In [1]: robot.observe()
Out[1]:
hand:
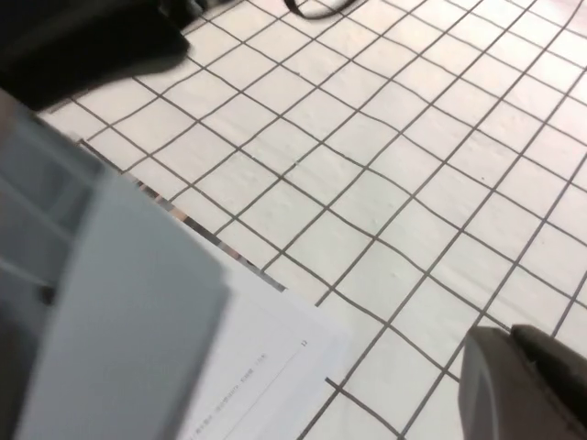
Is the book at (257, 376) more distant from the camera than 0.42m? no
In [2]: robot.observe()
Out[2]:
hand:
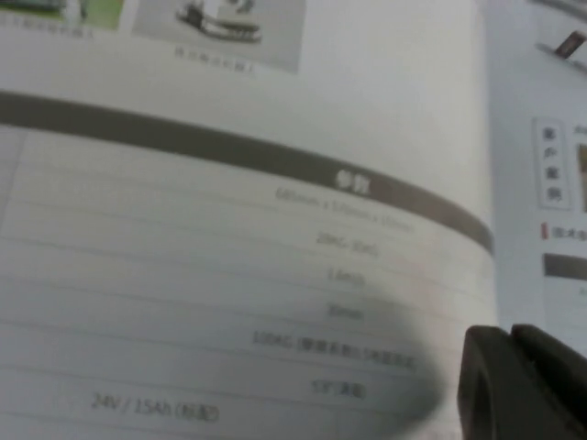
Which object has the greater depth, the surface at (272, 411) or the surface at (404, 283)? the surface at (404, 283)
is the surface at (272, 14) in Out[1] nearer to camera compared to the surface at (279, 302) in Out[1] no
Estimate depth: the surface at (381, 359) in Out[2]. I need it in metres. around 0.128m
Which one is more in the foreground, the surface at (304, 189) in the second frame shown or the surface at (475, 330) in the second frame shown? the surface at (475, 330) in the second frame shown
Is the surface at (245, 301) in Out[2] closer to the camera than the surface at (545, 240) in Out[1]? yes
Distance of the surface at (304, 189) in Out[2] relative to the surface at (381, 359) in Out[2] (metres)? around 0.044m
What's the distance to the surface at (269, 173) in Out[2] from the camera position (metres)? around 0.134m
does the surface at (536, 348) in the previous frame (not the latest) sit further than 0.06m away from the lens yes
